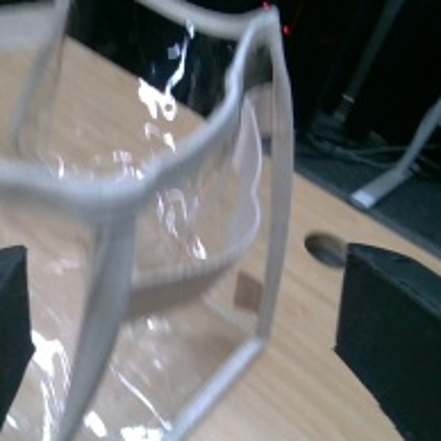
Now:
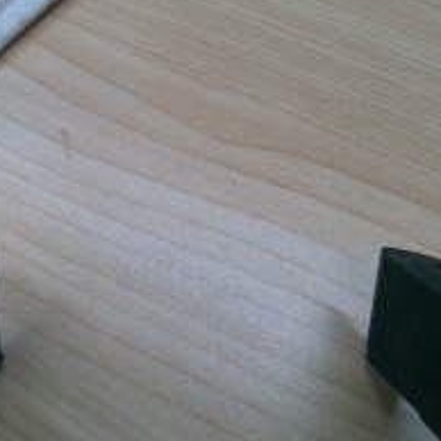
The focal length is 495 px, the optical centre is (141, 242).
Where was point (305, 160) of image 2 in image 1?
out of view
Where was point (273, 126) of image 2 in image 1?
out of view
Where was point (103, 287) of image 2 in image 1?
out of view
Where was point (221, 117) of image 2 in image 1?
out of view
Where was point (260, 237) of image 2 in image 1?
out of view
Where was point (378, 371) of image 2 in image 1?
on the gripper
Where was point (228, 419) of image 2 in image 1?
out of view
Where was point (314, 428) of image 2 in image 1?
out of view
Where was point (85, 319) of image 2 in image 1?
out of view
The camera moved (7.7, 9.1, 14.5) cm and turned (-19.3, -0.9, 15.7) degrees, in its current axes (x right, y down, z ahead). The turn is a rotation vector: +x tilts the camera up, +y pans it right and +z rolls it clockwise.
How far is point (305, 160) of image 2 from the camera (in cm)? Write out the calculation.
Same point in image 1: out of view, so can't triangulate
Estimated depth ≈ 12.8 cm
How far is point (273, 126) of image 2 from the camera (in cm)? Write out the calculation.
Same point in image 1: out of view, so can't triangulate
Estimated depth ≈ 13.3 cm
